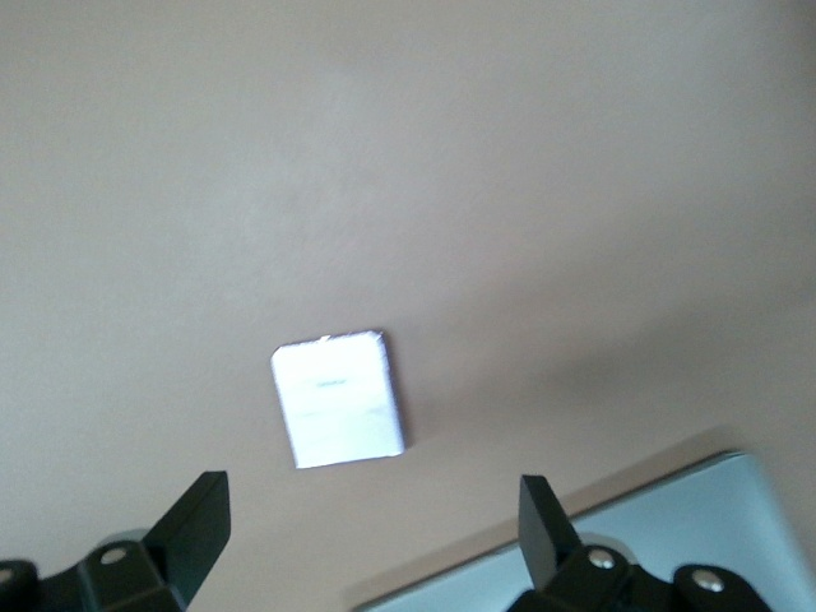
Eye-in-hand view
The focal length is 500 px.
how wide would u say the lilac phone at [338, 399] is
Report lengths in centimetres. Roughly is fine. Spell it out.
eight centimetres
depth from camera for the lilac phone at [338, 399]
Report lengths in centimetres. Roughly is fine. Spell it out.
thirty-three centimetres
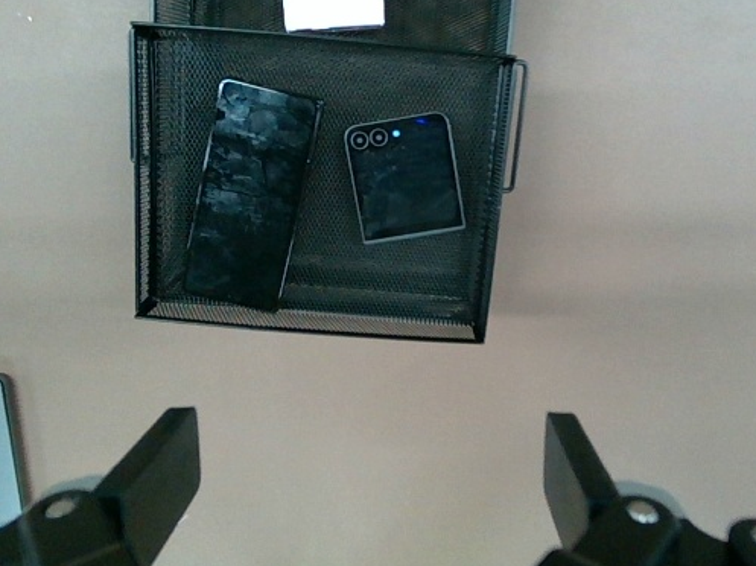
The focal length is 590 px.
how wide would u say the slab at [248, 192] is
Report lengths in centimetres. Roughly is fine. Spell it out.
seven centimetres
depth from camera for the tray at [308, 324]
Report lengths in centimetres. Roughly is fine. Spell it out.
forty-one centimetres
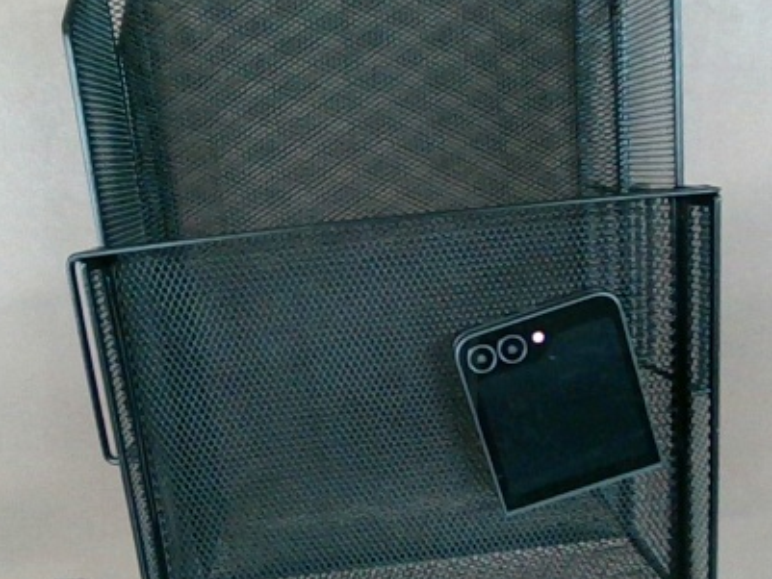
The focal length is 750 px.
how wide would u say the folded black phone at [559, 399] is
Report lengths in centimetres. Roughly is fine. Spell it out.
seven centimetres
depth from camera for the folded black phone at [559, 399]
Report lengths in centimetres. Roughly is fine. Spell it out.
thirty-one centimetres
